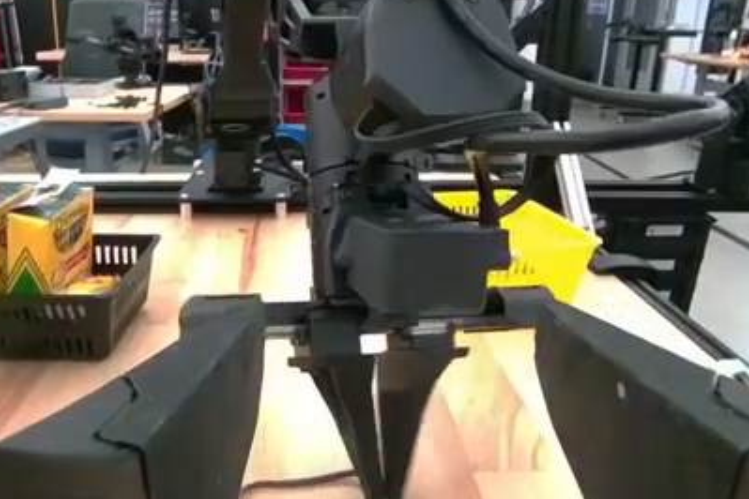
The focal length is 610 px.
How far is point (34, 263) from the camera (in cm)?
37.6
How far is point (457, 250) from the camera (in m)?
0.235
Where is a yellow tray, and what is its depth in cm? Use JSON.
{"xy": [554, 246], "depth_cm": 46.4}
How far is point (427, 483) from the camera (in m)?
0.299
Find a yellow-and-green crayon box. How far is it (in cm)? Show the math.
Pixel: (49, 224)
Edges: (50, 194), (50, 293)
Apparent size = 293 - 194 = 99 px
Actual size ≈ 6.4 cm
Depth = focal length × actual size / apparent size = 610 × 6.4 / 99 = 39.4 cm
